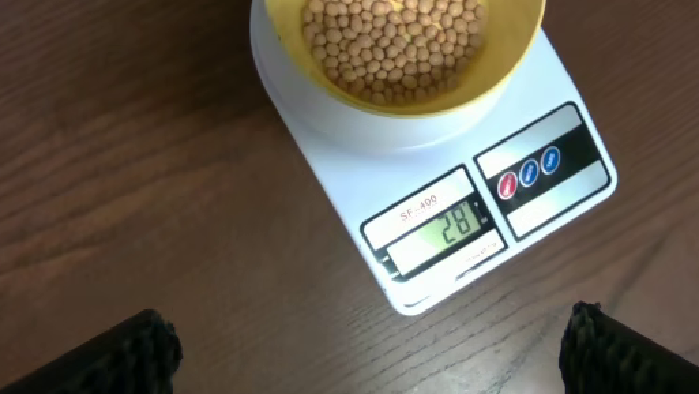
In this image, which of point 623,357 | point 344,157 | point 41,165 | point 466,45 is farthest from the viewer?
point 41,165

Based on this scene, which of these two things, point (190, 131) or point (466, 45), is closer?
point (466, 45)

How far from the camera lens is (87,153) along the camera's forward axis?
261 mm

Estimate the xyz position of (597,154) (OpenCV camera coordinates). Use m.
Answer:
(0.143, -0.024, 0.246)

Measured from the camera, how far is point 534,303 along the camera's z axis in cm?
26.3

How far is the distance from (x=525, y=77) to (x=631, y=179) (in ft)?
0.32

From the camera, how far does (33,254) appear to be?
260 mm

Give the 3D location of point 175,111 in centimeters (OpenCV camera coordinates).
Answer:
(-10.1, -5.0, 26.1)

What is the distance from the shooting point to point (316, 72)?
0.20 meters

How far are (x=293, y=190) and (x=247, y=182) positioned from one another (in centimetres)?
2.7

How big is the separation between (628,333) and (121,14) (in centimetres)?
29.1

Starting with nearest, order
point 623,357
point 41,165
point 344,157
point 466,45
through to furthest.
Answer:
point 623,357, point 466,45, point 344,157, point 41,165

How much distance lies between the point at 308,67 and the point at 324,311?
14.1cm

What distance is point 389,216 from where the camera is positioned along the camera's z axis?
9.45 inches

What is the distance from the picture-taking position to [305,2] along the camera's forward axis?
0.21m

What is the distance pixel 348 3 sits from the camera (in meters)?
0.21

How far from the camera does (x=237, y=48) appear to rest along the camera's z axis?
10.30 inches

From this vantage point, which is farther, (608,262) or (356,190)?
(608,262)

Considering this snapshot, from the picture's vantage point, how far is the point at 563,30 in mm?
263

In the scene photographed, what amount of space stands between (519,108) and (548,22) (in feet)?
0.23

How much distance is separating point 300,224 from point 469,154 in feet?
0.34

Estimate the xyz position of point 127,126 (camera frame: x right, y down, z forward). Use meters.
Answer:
(-0.128, -0.041, 0.261)
